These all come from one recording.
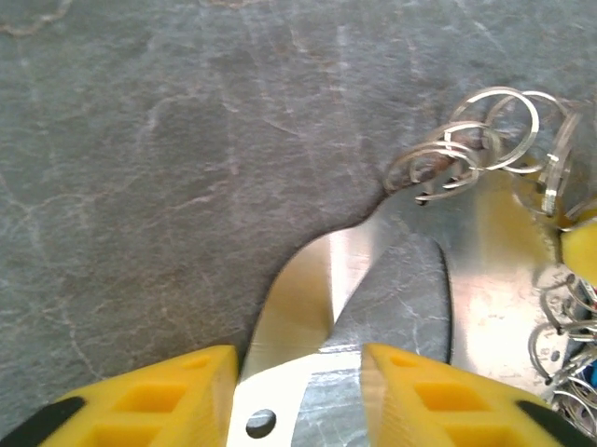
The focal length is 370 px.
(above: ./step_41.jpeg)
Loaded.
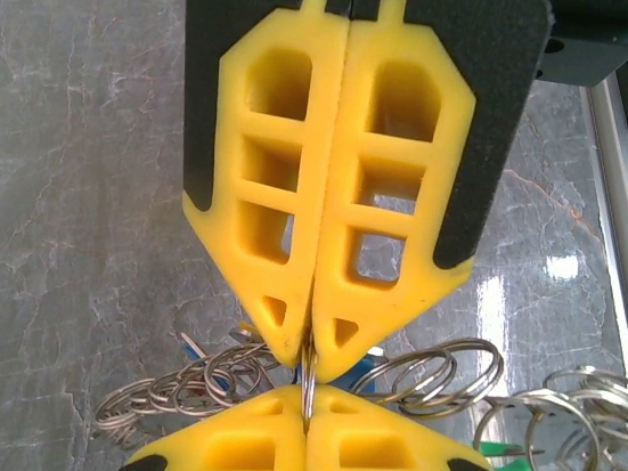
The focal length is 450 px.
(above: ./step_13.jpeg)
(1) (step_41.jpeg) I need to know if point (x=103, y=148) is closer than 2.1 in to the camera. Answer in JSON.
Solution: {"result": false}
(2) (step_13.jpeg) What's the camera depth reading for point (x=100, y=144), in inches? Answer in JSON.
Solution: {"result_in": 11.5}
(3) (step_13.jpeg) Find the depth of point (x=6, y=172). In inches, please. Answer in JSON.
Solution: {"result_in": 11.0}
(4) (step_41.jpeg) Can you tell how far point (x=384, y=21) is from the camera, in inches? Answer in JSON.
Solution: {"result_in": 3.6}
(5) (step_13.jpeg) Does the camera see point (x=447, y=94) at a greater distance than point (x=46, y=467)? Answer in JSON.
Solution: {"result": false}
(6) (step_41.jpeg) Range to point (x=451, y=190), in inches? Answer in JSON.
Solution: {"result_in": 4.2}
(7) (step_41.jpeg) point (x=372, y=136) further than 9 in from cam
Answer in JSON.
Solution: {"result": false}
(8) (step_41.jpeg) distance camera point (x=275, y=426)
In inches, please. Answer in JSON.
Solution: {"result_in": 4.0}
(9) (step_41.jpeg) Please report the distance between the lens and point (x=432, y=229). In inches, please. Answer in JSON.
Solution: {"result_in": 4.2}
